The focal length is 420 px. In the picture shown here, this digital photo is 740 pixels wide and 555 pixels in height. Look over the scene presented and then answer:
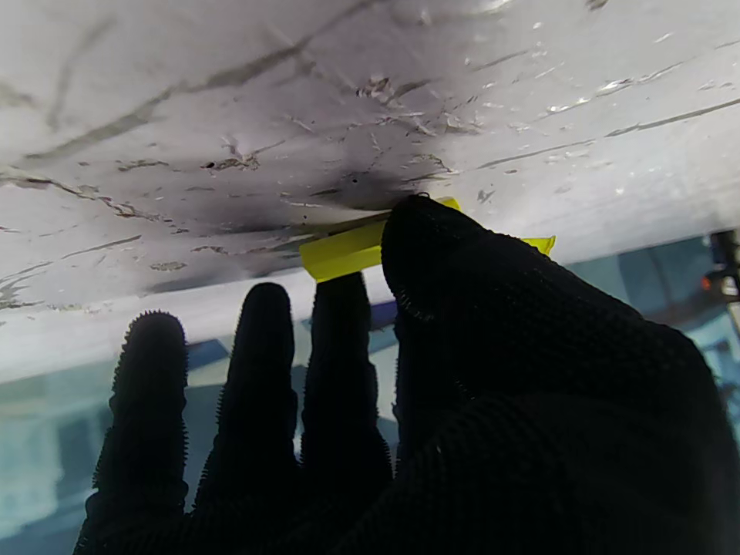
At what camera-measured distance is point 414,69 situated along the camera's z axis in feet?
0.17

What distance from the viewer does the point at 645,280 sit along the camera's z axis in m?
0.85

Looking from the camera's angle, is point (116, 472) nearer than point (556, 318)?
No

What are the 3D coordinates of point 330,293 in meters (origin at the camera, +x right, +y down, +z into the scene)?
(-0.014, 0.005, 0.144)

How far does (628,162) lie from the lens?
0.398 ft

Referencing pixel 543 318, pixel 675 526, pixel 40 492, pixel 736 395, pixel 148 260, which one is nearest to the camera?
pixel 675 526

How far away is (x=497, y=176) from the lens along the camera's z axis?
0.10 metres

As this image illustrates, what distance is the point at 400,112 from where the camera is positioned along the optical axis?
6.2 cm

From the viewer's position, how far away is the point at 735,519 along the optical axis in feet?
0.16

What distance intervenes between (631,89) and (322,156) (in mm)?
55

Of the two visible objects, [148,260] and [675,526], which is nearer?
[675,526]

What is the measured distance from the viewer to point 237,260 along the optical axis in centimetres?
12.4

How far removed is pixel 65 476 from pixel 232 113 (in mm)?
494

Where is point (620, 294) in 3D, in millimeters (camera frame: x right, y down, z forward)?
(474, 33, 816)

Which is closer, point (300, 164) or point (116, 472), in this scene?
point (300, 164)

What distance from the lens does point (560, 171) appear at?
113mm

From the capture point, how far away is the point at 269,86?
48mm

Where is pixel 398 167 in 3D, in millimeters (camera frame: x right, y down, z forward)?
(6, -21, 83)

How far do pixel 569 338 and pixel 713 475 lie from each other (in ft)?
0.07

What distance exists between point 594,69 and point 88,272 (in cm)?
10.9

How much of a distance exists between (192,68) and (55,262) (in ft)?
0.22

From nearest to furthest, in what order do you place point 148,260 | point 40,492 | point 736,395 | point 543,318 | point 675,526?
point 675,526 < point 543,318 < point 148,260 < point 40,492 < point 736,395
